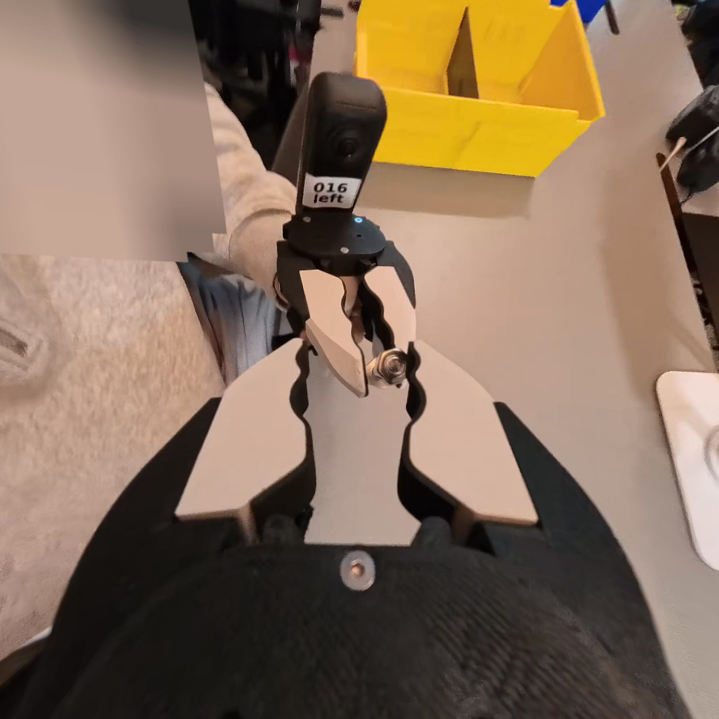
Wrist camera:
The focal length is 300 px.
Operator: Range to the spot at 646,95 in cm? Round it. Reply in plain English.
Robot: Roughly 55 cm from the viewpoint.
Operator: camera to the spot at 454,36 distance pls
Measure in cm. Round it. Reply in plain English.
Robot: Close to 45 cm.
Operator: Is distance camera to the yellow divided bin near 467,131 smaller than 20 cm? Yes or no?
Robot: No.
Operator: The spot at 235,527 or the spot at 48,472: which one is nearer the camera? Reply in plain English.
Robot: The spot at 235,527, by the look of it.
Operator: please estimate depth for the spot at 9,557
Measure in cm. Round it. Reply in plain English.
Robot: Roughly 16 cm from the viewpoint.
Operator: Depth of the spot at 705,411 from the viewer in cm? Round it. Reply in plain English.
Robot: 39 cm, roughly.
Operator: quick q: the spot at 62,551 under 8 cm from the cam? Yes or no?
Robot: No.
